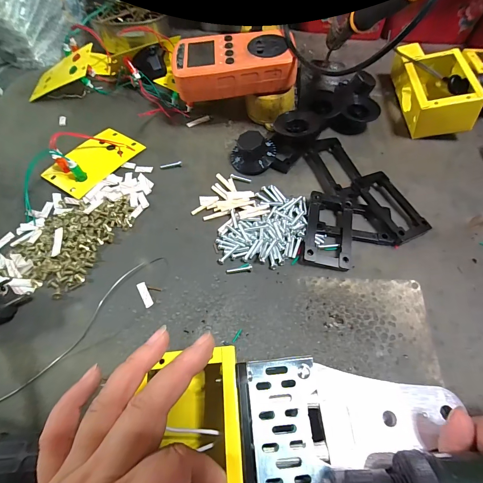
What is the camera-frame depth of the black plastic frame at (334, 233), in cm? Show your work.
Opposite edges: (327, 194), (327, 268)
Actual size parallel to the image plane ≈ 6.8 cm
Apparent size = 268 − 194 = 74 px
Focal length ≈ 280 px
Depth = focal length × actual size / apparent size = 280 × 6.8 / 74 = 25.7 cm
